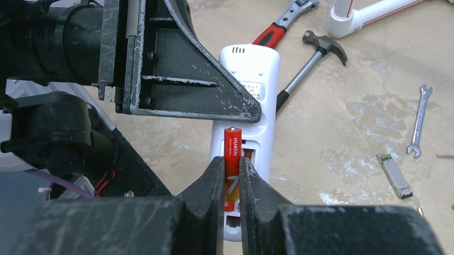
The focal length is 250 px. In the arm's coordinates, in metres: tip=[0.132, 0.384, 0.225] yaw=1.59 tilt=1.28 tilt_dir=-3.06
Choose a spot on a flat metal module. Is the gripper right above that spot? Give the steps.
Flat metal module: pixel (394, 175)
Spot straight below the gripper: (266, 208)
Gap right in the image ≈ 0.159 m
Gap up in the image ≈ 0.032 m
Image right, in the arm's axes = (cos(yaw), sin(yaw)) = (cos(1.59), sin(1.59)) = (-0.019, 1.000)
Image up, in the arm's axes = (-sin(yaw), cos(yaw)) = (-1.000, -0.019)
Move = gap right × image right + gap up × image up = 0.159 × (-0.019, 1.000) + 0.032 × (-1.000, -0.019) = (-0.035, 0.158) m
Target = tip + move = (0.132, 0.384) + (-0.035, 0.158) = (0.097, 0.542) m
Distance to move = √((-0.035)² + 0.158²) = 0.162 m
Lined up (within 0.02 m)? 0.162 ≥ 0.02, so no
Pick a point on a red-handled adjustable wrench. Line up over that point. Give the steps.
Red-handled adjustable wrench: pixel (288, 15)
Spot straight below the gripper: (266, 208)
Gap right in the image ≈ 0.056 m
Gap up in the image ≈ 0.313 m
Image right, in the arm's axes = (cos(yaw), sin(yaw)) = (cos(1.59), sin(1.59)) = (-0.019, 1.000)
Image up, in the arm's axes = (-sin(yaw), cos(yaw)) = (-1.000, -0.019)
Move = gap right × image right + gap up × image up = 0.056 × (-0.019, 1.000) + 0.313 × (-1.000, -0.019) = (-0.314, 0.050) m
Target = tip + move = (0.132, 0.384) + (-0.314, 0.050) = (-0.182, 0.434) m
Distance to move = √((-0.314)² + 0.050²) = 0.318 m
Already lined up (within 0.02 m)? 0.318 ≥ 0.02, so no
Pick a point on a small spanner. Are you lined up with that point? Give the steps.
Small spanner: pixel (418, 119)
Spot straight below the gripper: (266, 208)
Gap right in the image ≈ 0.209 m
Gap up in the image ≈ 0.106 m
Image right, in the arm's axes = (cos(yaw), sin(yaw)) = (cos(1.59), sin(1.59)) = (-0.019, 1.000)
Image up, in the arm's axes = (-sin(yaw), cos(yaw)) = (-1.000, -0.019)
Move = gap right × image right + gap up × image up = 0.209 × (-0.019, 1.000) + 0.106 × (-1.000, -0.019) = (-0.110, 0.207) m
Target = tip + move = (0.132, 0.384) + (-0.110, 0.207) = (0.022, 0.591) m
Distance to move = √((-0.110)² + 0.207²) = 0.234 m
Lined up (within 0.02 m)? 0.234 ≥ 0.02, so no
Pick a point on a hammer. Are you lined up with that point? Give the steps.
Hammer: pixel (301, 73)
Spot straight below the gripper: (266, 208)
Gap right in the image ≈ 0.065 m
Gap up in the image ≈ 0.190 m
Image right, in the arm's axes = (cos(yaw), sin(yaw)) = (cos(1.59), sin(1.59)) = (-0.019, 1.000)
Image up, in the arm's axes = (-sin(yaw), cos(yaw)) = (-1.000, -0.019)
Move = gap right × image right + gap up × image up = 0.065 × (-0.019, 1.000) + 0.190 × (-1.000, -0.019) = (-0.191, 0.061) m
Target = tip + move = (0.132, 0.384) + (-0.191, 0.061) = (-0.059, 0.445) m
Distance to move = √((-0.191)² + 0.061²) = 0.201 m
Lined up (within 0.02 m)? 0.201 ≥ 0.02, so no
